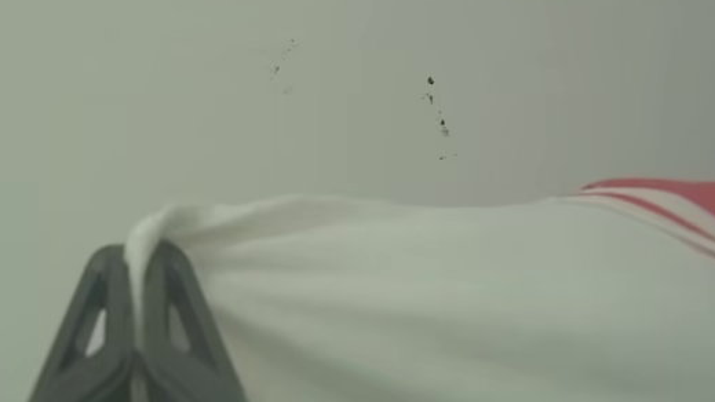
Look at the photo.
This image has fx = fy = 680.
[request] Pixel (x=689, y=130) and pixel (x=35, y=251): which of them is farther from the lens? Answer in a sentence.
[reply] Measured from the camera, the farther of pixel (x=689, y=130) and pixel (x=35, y=251) is pixel (x=689, y=130).
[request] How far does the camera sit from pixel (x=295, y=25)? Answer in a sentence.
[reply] In camera coordinates, pixel (x=295, y=25) has a depth of 16.5 inches.
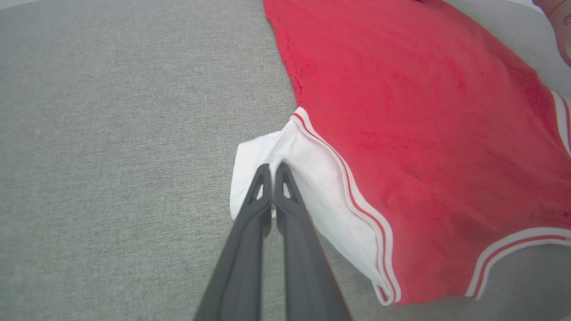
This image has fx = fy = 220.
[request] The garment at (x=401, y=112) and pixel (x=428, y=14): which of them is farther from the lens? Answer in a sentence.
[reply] Measured from the camera, the farther of the garment at (x=401, y=112) and pixel (x=428, y=14) is pixel (x=428, y=14).
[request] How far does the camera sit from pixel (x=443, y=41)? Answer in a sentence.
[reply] In camera coordinates, pixel (x=443, y=41) has a depth of 11.5 inches.
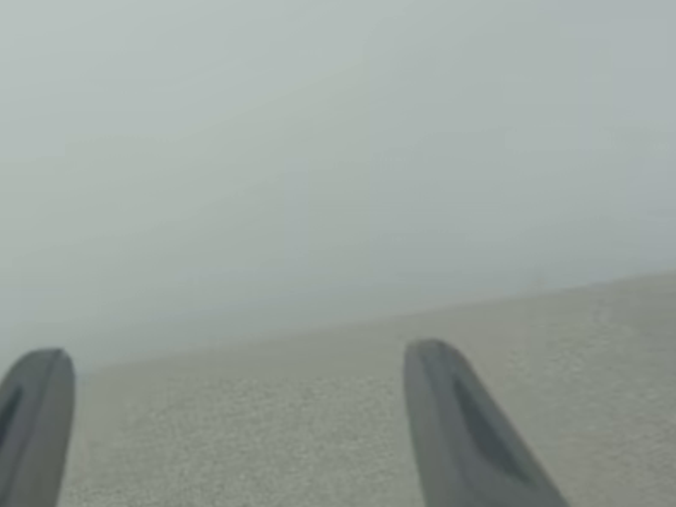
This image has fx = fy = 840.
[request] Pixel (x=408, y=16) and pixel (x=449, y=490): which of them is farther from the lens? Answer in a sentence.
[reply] Measured from the camera, the farther of pixel (x=408, y=16) and pixel (x=449, y=490) is pixel (x=408, y=16).
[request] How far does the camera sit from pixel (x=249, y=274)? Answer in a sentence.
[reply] In camera coordinates, pixel (x=249, y=274) has a depth of 24.3 inches.
